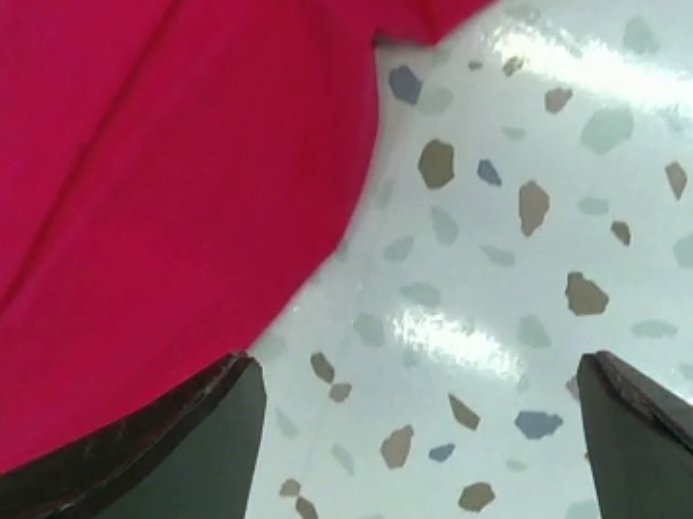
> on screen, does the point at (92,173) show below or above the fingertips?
above
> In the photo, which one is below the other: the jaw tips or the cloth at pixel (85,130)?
the jaw tips
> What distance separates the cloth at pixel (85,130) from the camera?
30.9 centimetres
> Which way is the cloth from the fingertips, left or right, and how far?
13.8 centimetres left
